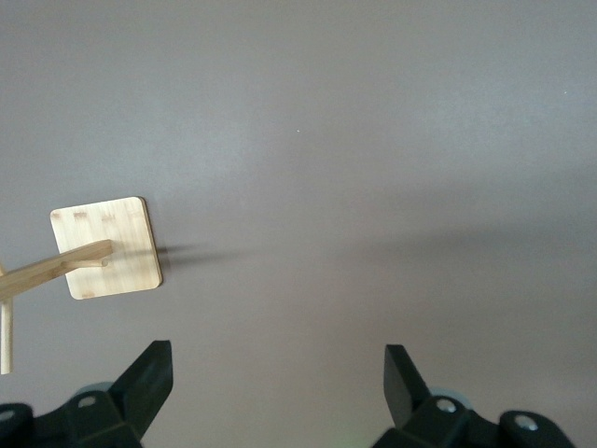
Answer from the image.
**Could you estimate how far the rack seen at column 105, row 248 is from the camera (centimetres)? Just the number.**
58.1

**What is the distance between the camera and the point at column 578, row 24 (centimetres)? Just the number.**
55.9

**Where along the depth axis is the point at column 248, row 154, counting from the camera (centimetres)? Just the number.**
59.2

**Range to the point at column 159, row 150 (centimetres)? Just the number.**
59.3

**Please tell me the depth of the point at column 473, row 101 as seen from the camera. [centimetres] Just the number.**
57.6

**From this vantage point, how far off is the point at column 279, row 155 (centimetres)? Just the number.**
59.2

